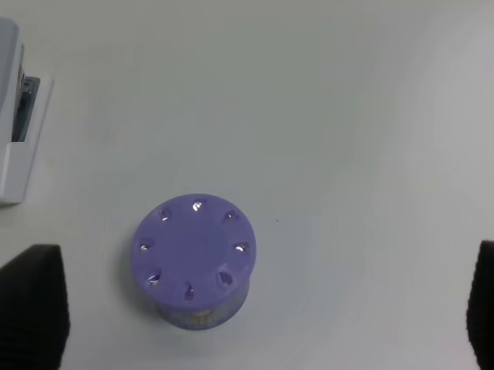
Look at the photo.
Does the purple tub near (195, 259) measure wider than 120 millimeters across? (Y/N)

N.

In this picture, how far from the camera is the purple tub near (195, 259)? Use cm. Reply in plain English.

Along the camera's viewing axis, the purple tub near (195, 259) is 34.7 centimeters out.

